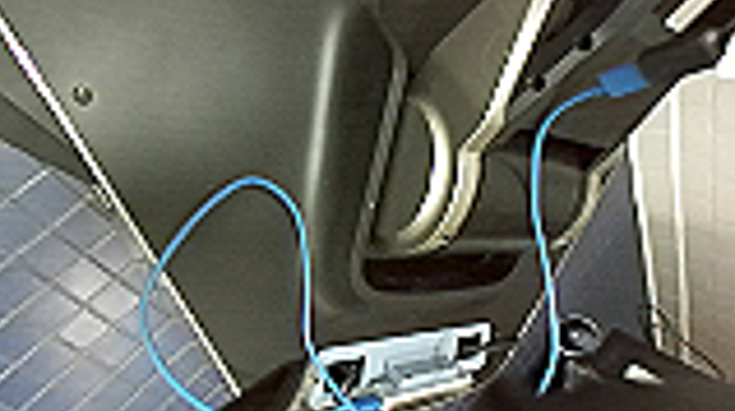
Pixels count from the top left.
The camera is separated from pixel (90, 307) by 53.9 centimetres.
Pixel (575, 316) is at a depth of 126.5 centimetres.
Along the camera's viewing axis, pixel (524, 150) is 29.6 centimetres out.
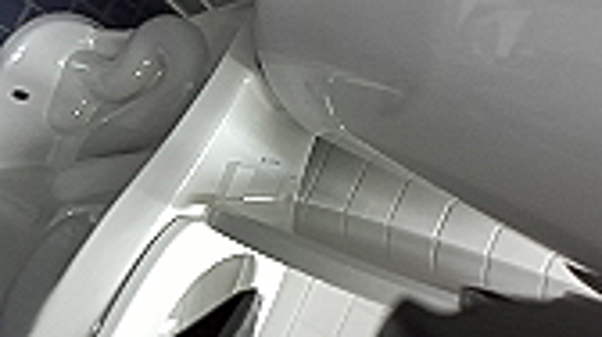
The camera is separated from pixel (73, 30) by 53.1 centimetres.
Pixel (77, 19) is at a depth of 54.3 centimetres.
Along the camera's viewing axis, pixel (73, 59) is 52.4 centimetres out.
